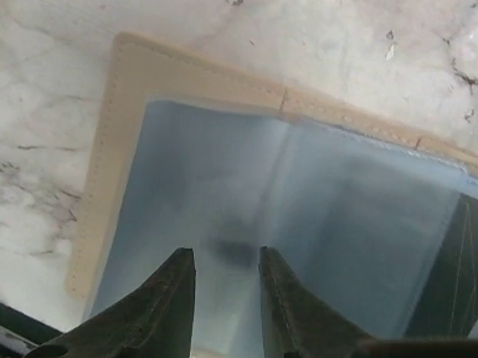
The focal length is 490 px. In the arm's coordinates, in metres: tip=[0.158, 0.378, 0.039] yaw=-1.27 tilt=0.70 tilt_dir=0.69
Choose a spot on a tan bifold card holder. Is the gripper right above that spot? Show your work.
Tan bifold card holder: pixel (420, 236)
Spot straight below the gripper: (246, 240)
Offset right in the picture ≈ 0.056 m
Offset up in the picture ≈ 0.007 m
Picture right, in the arm's axes = (cos(yaw), sin(yaw)) = (cos(-1.27), sin(-1.27)) = (0.296, -0.955)
Picture up, in the arm's axes = (-sin(yaw), cos(yaw)) = (0.955, 0.296)
Move = offset right * picture right + offset up * picture up = 0.056 * (0.296, -0.955) + 0.007 * (0.955, 0.296) = (0.023, -0.051) m
Target = tip + move = (0.158, 0.378) + (0.023, -0.051) = (0.181, 0.327) m
Length of the move = sqrt(0.023^2 + (-0.051)^2) = 0.056 m
Lined up (within 0.02 m)? 0.056 >= 0.02, so no
